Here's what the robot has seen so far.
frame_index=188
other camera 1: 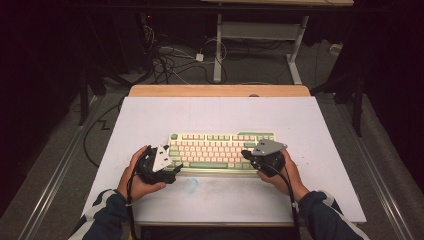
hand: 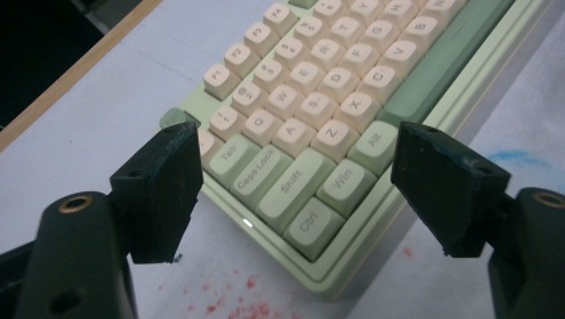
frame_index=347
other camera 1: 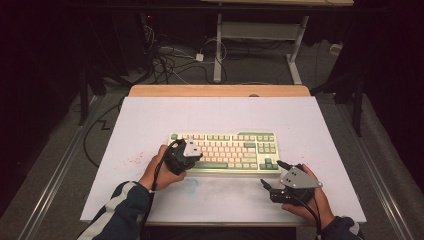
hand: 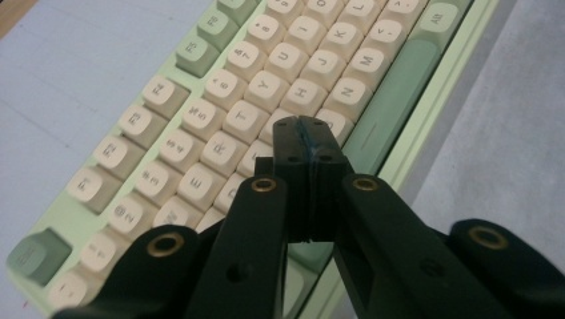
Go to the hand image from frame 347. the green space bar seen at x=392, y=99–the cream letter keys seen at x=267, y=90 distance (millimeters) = 64
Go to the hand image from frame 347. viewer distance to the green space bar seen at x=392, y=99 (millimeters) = 141
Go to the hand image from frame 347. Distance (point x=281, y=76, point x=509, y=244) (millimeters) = 130
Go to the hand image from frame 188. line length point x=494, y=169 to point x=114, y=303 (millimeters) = 91
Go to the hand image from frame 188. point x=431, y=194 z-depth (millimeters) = 93
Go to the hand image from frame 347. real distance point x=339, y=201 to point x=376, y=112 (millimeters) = 74
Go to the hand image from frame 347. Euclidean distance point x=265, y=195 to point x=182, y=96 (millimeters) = 115
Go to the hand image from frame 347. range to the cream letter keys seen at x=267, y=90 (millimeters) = 155
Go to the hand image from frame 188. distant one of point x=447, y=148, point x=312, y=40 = point x=312, y=40
